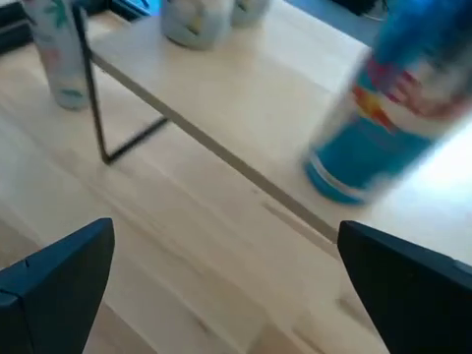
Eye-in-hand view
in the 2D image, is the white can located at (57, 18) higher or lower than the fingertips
higher
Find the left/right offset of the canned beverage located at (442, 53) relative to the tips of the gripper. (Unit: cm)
right by 7.3 cm
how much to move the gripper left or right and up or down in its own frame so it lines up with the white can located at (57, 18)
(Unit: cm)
left by 15.2 cm; up by 9.1 cm
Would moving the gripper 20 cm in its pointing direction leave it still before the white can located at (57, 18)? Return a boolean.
true
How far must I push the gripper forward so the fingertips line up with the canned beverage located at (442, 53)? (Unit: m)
approximately 0.025 m
